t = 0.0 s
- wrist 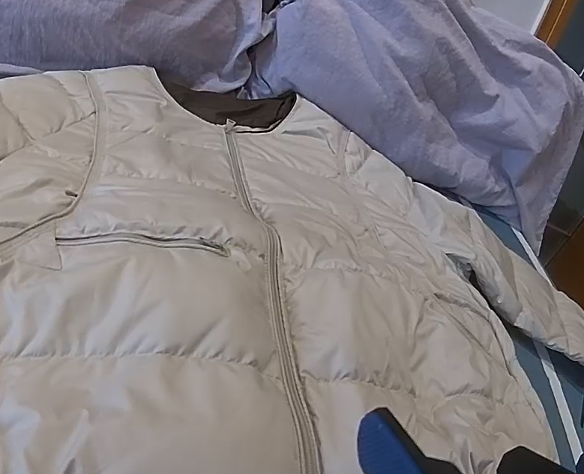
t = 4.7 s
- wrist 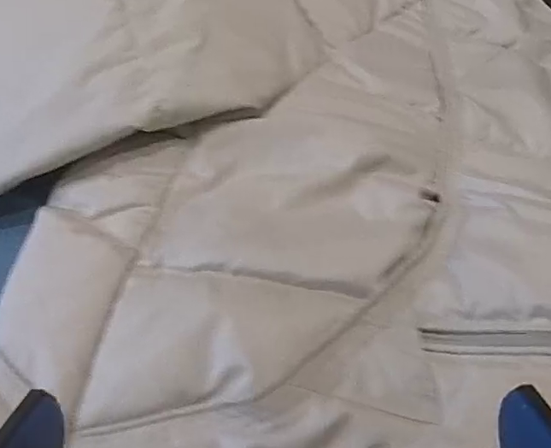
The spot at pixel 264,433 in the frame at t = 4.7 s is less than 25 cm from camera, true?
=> Yes
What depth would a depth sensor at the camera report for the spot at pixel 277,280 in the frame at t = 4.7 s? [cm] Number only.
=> 17.6
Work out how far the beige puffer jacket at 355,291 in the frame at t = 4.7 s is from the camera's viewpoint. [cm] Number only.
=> 17.6
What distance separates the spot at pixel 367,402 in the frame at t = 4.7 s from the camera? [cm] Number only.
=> 15.2
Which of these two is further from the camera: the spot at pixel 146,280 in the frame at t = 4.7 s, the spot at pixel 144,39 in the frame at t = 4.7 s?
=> spot at pixel 144,39 in the frame at t = 4.7 s
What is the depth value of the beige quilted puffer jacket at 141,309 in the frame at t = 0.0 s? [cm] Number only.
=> 25.2
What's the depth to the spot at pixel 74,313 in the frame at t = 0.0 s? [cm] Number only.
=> 24.0
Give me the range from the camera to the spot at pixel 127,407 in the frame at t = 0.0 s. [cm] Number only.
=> 20.1
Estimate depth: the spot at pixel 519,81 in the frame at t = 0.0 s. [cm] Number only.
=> 67.9
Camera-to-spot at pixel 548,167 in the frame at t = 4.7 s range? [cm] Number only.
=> 22.9
